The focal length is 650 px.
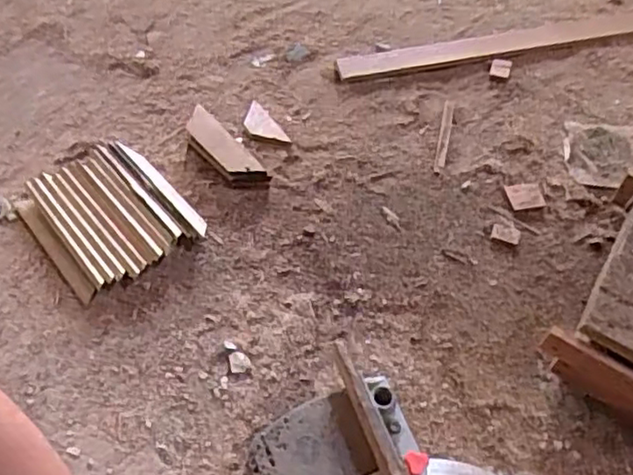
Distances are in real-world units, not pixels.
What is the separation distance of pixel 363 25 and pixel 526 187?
1.169ft

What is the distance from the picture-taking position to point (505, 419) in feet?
2.038

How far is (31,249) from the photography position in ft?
2.349

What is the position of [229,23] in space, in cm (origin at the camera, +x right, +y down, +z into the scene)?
(-12.9, -31.9, 95.6)

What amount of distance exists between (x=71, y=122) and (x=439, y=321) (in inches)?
20.82

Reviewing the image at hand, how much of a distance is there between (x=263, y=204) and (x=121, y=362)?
0.780 feet

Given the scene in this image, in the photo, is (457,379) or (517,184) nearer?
(457,379)

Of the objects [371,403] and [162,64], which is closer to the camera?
[371,403]

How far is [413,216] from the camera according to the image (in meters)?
0.746

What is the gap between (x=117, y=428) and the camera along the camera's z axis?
1.996 feet

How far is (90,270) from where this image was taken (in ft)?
2.242

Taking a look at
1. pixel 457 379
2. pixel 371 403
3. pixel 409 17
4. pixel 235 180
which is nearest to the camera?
pixel 371 403

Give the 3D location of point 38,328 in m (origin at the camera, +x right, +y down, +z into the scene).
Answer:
(-0.287, 0.094, 0.662)

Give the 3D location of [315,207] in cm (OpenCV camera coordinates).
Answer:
(-0.1, -3.5, 75.4)

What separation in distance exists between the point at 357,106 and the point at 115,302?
0.394 metres

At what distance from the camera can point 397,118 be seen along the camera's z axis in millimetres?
834

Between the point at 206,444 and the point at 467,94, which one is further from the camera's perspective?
the point at 467,94

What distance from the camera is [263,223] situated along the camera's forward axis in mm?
744

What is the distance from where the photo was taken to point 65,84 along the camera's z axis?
877 mm

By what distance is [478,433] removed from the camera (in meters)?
0.615

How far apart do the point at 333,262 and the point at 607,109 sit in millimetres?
420

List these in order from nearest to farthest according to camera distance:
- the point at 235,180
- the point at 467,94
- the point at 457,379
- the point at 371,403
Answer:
1. the point at 371,403
2. the point at 457,379
3. the point at 235,180
4. the point at 467,94

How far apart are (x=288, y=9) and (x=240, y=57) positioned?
118 mm
